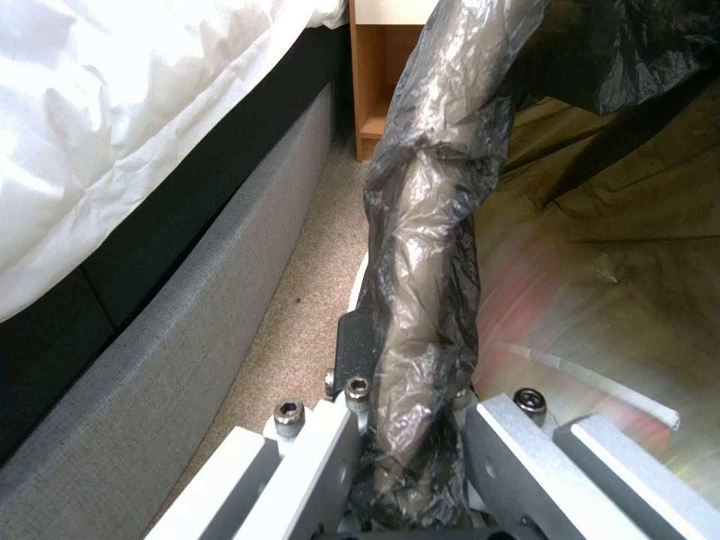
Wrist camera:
In the real scene, pixel 300,151 and pixel 64,421 are separated by 52.1 cm, point to point.
Of the pair pixel 300,151 and pixel 146,190, the one farther out is pixel 300,151.
From the viewpoint of this photo, pixel 59,298 is 33.9 cm away.
A string stretched from pixel 146,190 to pixel 53,487 would measure 22.4 cm.
The range from the camera to pixel 64,421 is 34.6 cm.
The distance between the camera and pixel 53,487 comes out to 33.5 cm.
Pixel 235,285 and pixel 59,298 are 22.9 cm apart.
